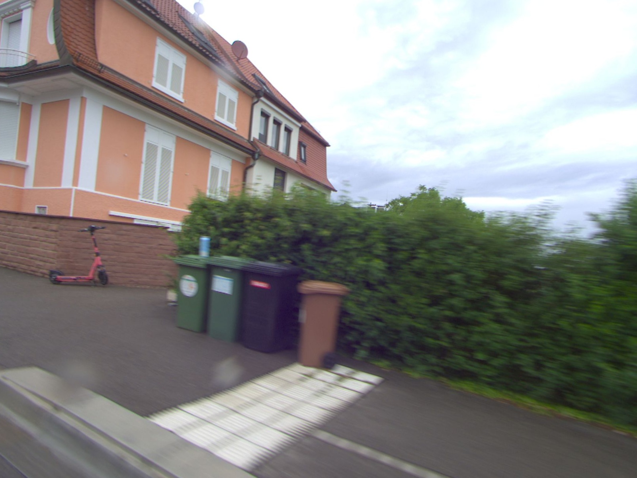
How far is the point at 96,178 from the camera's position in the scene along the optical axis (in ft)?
40.1

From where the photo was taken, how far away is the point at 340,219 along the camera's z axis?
5.01 meters

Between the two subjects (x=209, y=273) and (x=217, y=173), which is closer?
(x=209, y=273)

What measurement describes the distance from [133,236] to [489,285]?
7587 mm

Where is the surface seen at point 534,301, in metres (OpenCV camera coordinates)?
(2.53, 0.70, 4.68)

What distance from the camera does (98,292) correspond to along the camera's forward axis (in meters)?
7.43

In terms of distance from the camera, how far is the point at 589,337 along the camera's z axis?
13.2 ft

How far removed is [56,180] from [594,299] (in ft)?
45.0

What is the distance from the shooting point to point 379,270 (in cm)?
475

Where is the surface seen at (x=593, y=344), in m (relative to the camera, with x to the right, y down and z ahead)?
(2.77, 1.03, 4.05)

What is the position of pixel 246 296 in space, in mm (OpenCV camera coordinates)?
(-943, 726, 5080)

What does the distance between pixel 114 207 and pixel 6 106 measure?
4.83 m

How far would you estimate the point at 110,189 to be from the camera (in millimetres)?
12660

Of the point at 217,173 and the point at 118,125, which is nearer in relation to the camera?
the point at 118,125

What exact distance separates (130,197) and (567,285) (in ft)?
42.6

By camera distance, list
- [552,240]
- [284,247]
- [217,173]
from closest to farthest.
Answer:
[552,240]
[284,247]
[217,173]

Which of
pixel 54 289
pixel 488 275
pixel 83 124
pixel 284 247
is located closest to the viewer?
pixel 488 275

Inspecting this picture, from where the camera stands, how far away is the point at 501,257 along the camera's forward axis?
4594 millimetres

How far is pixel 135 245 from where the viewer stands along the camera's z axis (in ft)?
29.4

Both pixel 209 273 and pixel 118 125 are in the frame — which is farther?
pixel 118 125

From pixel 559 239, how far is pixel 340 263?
2577mm

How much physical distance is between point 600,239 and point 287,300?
368 centimetres

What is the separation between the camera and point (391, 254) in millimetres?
4857
